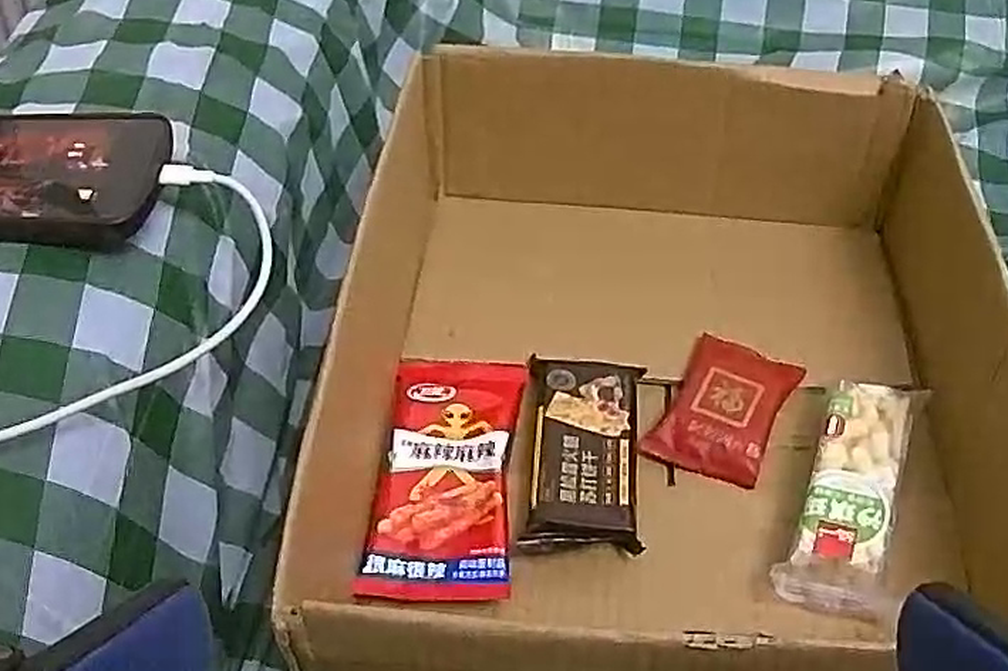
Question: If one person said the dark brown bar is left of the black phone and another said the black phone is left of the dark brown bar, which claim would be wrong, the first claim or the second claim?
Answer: the first claim

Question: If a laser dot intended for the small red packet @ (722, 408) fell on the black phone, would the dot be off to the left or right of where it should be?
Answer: left

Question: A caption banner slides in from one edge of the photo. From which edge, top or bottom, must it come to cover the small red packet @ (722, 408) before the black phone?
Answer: bottom

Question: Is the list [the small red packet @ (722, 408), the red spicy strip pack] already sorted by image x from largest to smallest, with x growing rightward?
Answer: yes

